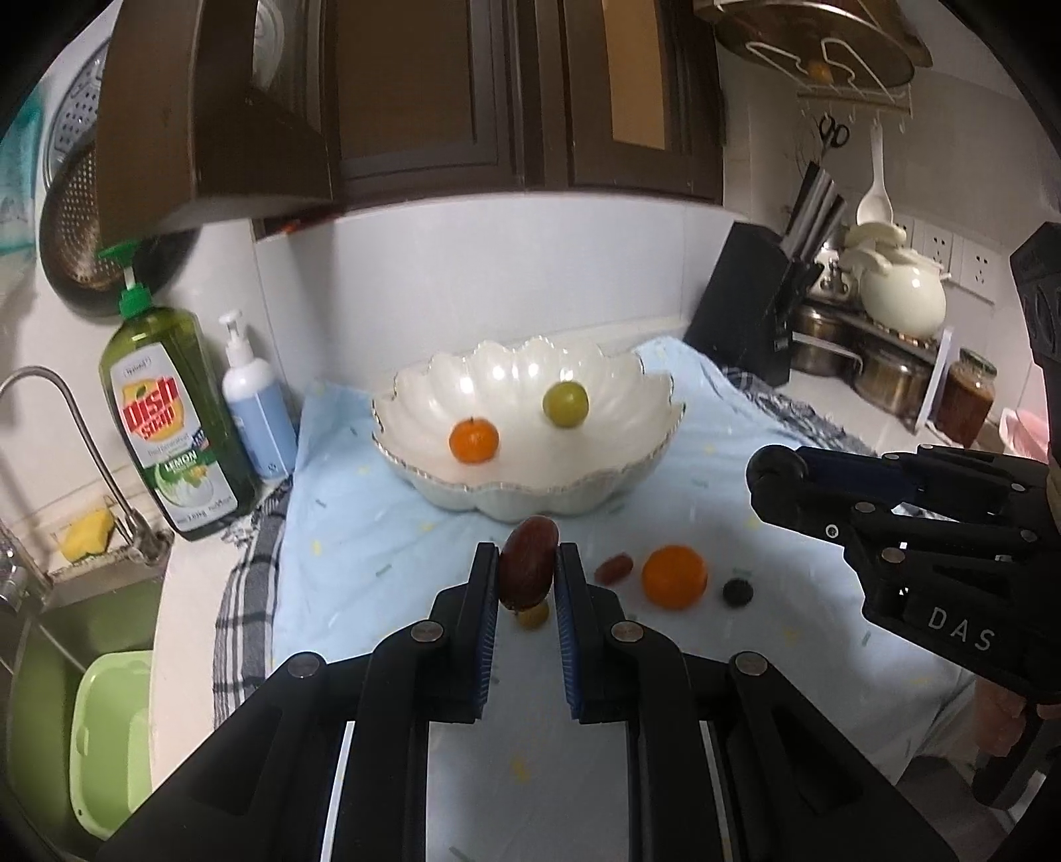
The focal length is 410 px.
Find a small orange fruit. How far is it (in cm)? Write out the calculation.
Location: (473, 439)
Opposite edges: (447, 440), (499, 440)
Span in pixels = 499 - 447 = 52 px
True span ~ 4.8 cm
Distance from the camera = focal length * true span / span in pixels = 410 * 4.8 / 52 = 37.8 cm
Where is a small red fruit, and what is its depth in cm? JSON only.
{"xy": [613, 568], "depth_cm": 26.9}
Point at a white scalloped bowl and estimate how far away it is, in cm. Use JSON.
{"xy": [524, 491], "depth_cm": 25.7}
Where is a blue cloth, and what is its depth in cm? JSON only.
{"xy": [371, 530], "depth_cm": 31.9}
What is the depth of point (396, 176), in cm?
45.1
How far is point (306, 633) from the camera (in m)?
0.231
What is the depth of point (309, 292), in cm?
36.1
